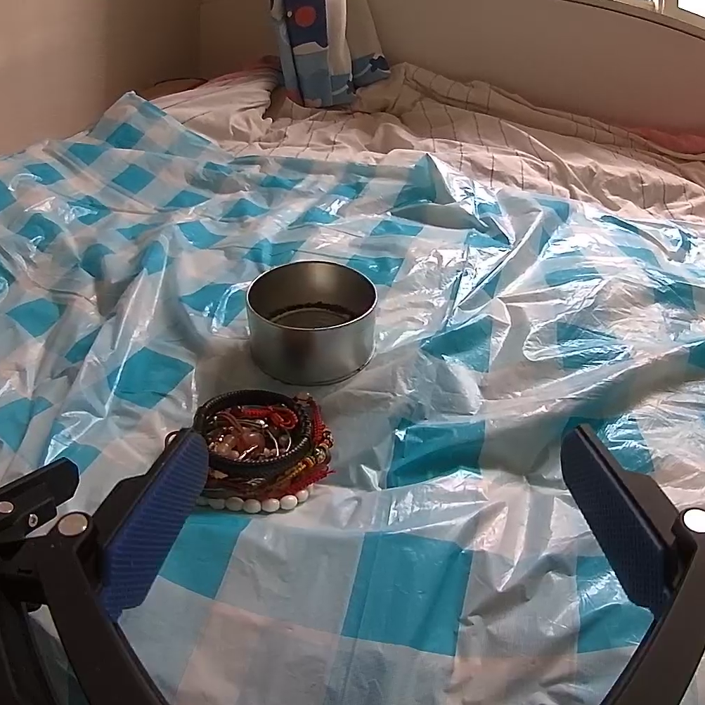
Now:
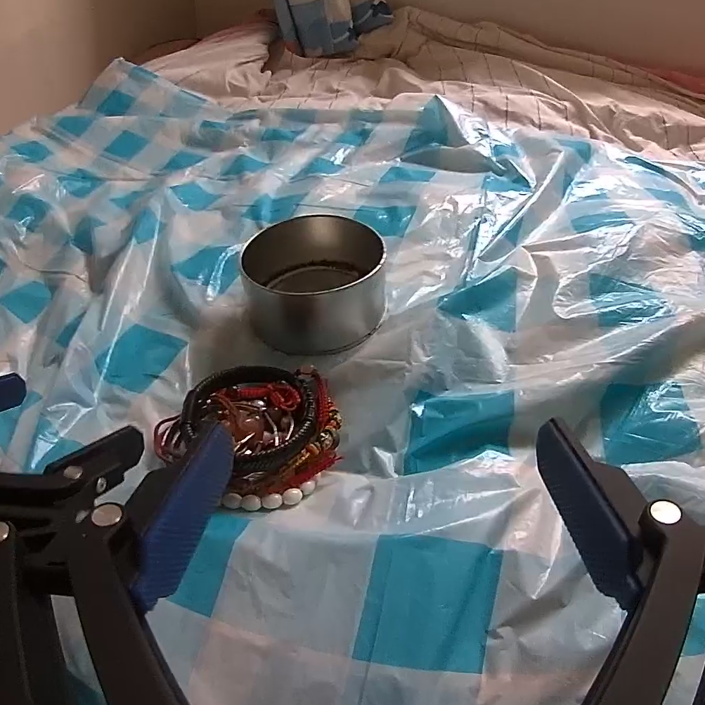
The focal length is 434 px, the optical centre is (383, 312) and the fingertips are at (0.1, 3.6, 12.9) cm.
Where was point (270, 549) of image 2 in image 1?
[270, 542]
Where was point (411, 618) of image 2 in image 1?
[393, 603]
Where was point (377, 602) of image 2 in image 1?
[363, 588]
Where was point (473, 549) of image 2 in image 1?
[446, 547]
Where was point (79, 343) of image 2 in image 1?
[94, 358]
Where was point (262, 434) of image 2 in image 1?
[263, 448]
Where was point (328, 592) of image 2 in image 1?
[321, 579]
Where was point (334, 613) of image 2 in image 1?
[325, 597]
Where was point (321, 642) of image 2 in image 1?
[313, 621]
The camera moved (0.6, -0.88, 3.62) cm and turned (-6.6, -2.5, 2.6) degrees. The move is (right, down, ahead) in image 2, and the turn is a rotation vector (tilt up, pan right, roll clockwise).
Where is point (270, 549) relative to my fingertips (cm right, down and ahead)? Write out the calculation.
Same point in image 1: (270, 542)
Lens distortion: noticeable, but triangulation still works here
Corrected for the turn = (270, 542) rotated by (6.6, 2.5, -2.6) degrees = (304, 484)
Shift in y = 484 - 549 = -65 px
Pixels from centre = 484 - 312 = 172 px
Depth = (focal length · move down - pixels from centre · move ahead) / shift = (434 · (-0.88) - 172 · 3.62) / (-65) = (-381.92 - 622.64) / (-65) = -1004.56 / (-65) = 15.5 cm
Right of the camera ≈ -4.6 cm
Down from the camera ≈ 9.8 cm
Offset = (right, down, depth) - fingertips = (-4.6, 9.8, 15.5) - (0.1, 3.6, 12.9) = (-4.7, 6.2, 2.6) cm
Would closing now pinch that exact spot? no
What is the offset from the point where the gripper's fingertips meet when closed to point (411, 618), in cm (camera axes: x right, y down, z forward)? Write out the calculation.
Same point in image 1: (393, 603)
Lens distortion: too large to triangulate
Estimated depth ≈ 13.0 cm
Right of the camera ≈ 1.0 cm
Down from the camera ≈ 11.2 cm
Offset = (right, down, depth) - fingertips = (1.0, 11.2, 13.0) - (0.1, 3.6, 12.9) = (0.9, 7.6, 0.1) cm
Would closing now pinch that exact spot? no
